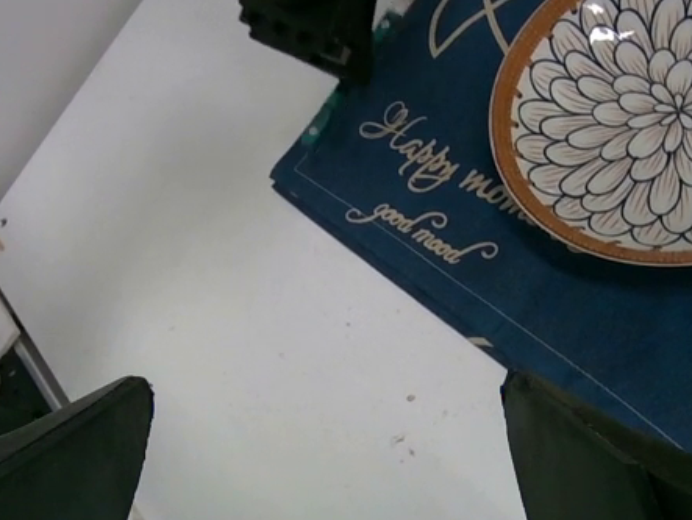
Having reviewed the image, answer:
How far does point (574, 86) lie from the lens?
39.0cm

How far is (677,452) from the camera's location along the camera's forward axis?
0.290 ft

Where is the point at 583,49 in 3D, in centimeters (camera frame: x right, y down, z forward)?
(14.8, -13.1, 39.2)

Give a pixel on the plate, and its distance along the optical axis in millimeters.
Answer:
(674, 94), 360 millimeters

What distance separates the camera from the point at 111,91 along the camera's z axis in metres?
0.66

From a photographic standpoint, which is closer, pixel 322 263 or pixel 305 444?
pixel 305 444

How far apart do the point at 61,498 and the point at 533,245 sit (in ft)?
1.06

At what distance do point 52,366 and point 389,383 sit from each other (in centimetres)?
34.3

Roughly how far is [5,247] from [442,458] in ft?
1.76

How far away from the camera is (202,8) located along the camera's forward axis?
2.054ft

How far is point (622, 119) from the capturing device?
14.58 inches

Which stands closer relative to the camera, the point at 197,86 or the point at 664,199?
the point at 664,199

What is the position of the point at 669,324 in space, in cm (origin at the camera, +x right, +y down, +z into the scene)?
(17.3, 3.4, 32.5)

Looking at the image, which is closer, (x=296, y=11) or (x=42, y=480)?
(x=42, y=480)

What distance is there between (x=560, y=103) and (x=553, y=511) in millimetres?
326

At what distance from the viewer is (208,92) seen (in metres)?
0.58

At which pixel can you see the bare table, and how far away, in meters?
(314, 444), 0.404 meters

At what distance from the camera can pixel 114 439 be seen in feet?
0.40

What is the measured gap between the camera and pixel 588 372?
0.34 meters
